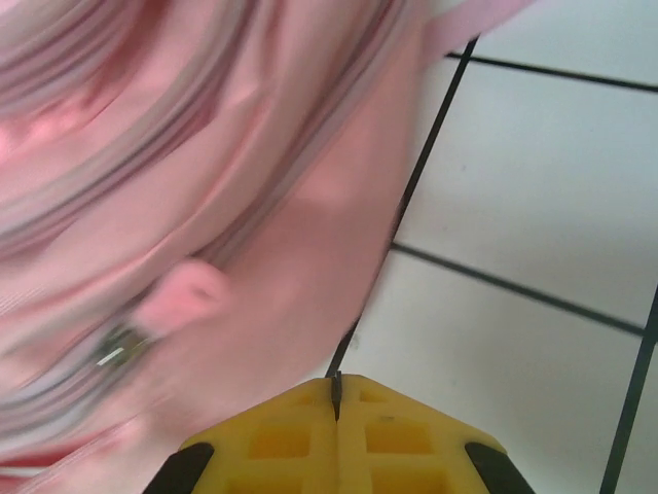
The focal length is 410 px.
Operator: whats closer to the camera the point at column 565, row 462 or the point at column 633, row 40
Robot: the point at column 565, row 462
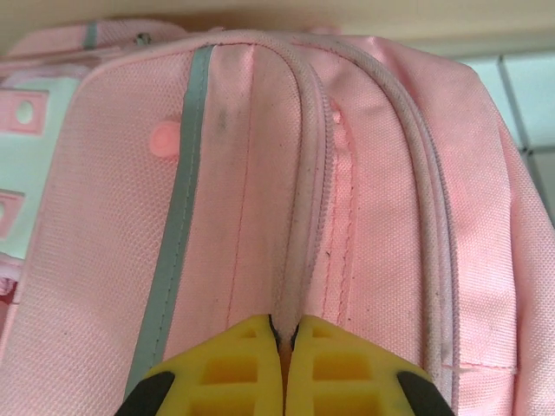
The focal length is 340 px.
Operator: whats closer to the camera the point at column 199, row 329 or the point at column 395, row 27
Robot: the point at column 199, row 329
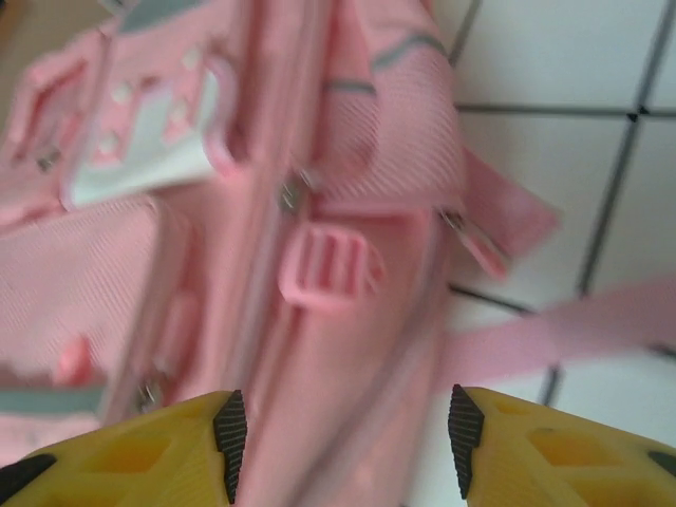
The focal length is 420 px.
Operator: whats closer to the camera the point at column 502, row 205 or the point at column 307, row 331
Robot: the point at column 307, row 331
